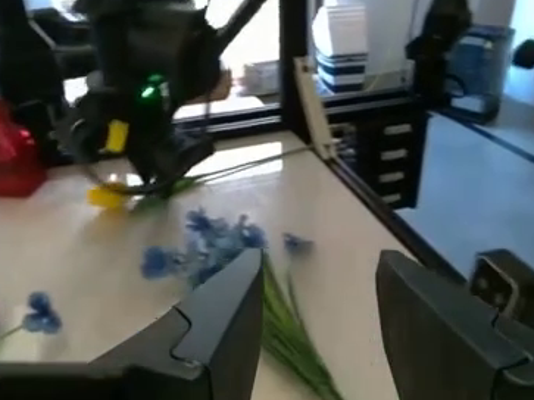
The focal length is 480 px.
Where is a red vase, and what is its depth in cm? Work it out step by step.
Location: (12, 166)
Edge pixels: (0, 101), (19, 196)
Size in pixels = sqrt((19 - 0)^2 + (196 - 101)^2) = 97 px
Physical size ≈ 11.3 cm
Depth = focal length * physical size / size in pixels = 480 * 11.3 / 97 = 55.9 cm
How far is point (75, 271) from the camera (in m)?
0.441
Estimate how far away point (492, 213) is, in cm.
203.3
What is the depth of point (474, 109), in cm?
294.0
